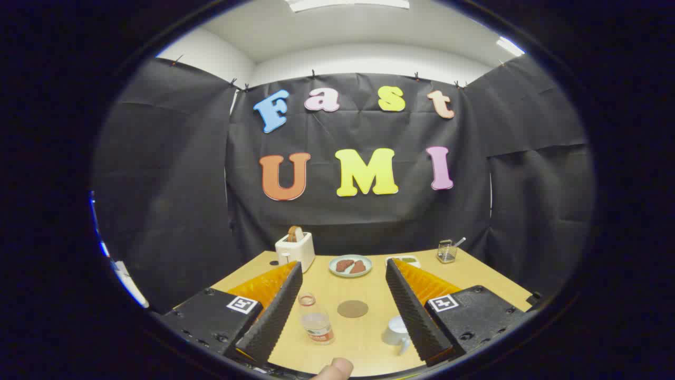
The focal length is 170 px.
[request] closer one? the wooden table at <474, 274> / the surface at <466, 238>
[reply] wooden table at <474, 274>
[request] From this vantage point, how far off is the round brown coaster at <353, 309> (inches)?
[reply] 16.7
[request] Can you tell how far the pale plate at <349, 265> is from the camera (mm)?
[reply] 735
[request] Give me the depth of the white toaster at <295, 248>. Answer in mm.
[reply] 661
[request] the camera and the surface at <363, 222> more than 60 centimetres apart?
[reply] yes
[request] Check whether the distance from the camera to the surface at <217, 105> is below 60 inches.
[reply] yes
